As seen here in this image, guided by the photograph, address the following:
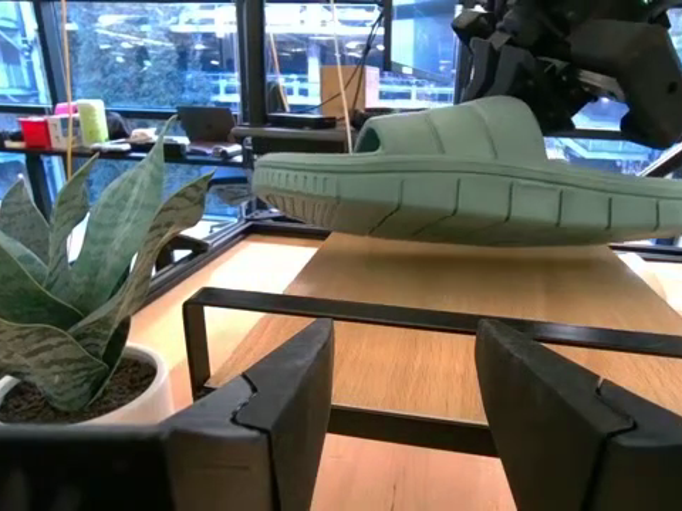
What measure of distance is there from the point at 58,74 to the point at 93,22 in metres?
0.419

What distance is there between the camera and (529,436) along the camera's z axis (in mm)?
77

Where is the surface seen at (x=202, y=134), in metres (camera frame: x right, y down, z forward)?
(-0.693, -0.610, 2.357)

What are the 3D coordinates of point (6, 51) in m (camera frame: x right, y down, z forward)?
(-2.201, -1.344, 3.149)

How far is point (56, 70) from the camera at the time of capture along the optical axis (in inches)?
123.65

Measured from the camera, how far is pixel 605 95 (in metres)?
0.233

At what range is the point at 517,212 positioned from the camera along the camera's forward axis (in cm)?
22.1

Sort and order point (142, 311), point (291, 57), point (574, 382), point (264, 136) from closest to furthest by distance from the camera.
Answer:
1. point (574, 382)
2. point (142, 311)
3. point (264, 136)
4. point (291, 57)

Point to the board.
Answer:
(478, 307)

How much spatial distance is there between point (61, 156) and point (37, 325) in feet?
7.213

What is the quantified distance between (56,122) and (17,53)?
1.623 meters

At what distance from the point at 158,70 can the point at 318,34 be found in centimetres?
109.6

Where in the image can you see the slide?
(505, 169)

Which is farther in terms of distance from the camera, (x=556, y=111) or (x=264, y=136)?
(x=264, y=136)

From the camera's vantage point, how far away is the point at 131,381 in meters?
0.304

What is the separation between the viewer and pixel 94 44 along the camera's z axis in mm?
3105

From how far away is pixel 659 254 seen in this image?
2.339ft

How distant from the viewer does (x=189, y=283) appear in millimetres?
598

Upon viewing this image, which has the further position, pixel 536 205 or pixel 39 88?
pixel 39 88
